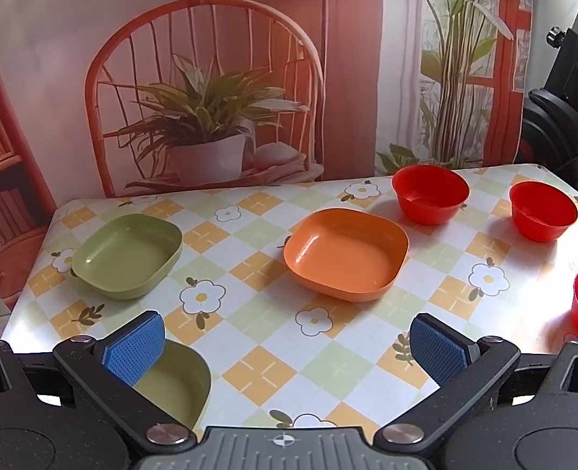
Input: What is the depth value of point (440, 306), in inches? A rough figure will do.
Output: Around 18 inches.
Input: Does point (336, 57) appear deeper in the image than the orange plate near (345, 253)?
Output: Yep.
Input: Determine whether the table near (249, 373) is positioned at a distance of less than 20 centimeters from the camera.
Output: Nope.
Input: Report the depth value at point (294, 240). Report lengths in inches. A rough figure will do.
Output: It's roughly 21 inches from the lens.
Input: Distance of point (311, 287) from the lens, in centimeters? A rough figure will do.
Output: Somewhere near 48 centimeters.
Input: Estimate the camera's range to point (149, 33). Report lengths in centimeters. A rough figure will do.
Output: Somewhere near 54 centimeters.
